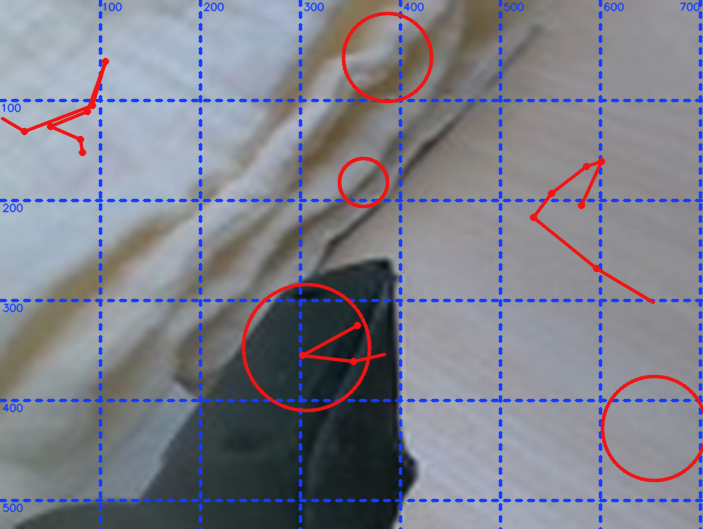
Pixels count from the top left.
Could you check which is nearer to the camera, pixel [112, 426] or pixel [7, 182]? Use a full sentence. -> Weighing pixel [112, 426] against pixel [7, 182] for camera distance, the nearer is pixel [112, 426].
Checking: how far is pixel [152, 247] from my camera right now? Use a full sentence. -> Along the camera's viewing axis, pixel [152, 247] is 206 mm out.
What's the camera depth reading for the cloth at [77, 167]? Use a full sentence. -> The scene depth at the cloth at [77, 167] is 228 mm.
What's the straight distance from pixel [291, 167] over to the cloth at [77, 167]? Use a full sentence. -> In the real scene, pixel [291, 167] and the cloth at [77, 167] are separated by 46 mm, point to point.
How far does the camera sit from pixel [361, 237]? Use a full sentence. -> The z-distance from the camera to pixel [361, 237] is 217 mm.
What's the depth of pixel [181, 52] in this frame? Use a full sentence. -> The estimated depth of pixel [181, 52] from the camera is 231 mm.
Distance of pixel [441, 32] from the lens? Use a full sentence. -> Relative to the camera, pixel [441, 32] sits at a depth of 220 mm.
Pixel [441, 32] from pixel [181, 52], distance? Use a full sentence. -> Pixel [181, 52] lies at a distance from pixel [441, 32] of about 53 mm.
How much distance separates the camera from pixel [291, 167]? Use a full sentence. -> The camera sees pixel [291, 167] at a depth of 210 mm.
